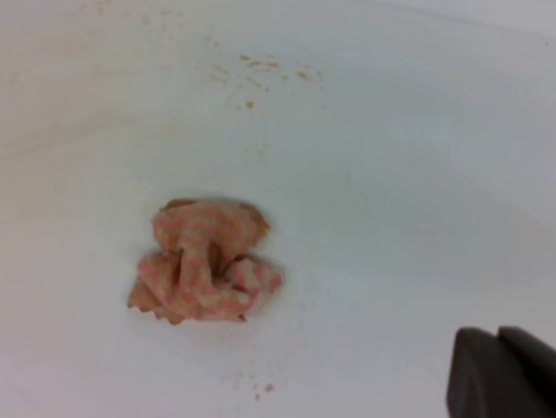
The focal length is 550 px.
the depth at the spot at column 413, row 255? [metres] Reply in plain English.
The range from the camera to the spot at column 413, row 255 is 0.406 metres.
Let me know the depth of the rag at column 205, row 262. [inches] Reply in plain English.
The distance between the lens and the rag at column 205, row 262 is 13.7 inches.
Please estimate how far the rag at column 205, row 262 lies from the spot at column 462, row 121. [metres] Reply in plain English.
The rag at column 205, row 262 and the spot at column 462, row 121 sit about 0.268 metres from each other.
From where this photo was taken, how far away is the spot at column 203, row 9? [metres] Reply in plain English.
The range from the camera to the spot at column 203, row 9 is 0.526 metres.
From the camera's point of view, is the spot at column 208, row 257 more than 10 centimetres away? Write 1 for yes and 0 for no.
1
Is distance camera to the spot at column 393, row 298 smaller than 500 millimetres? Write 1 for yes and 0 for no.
1
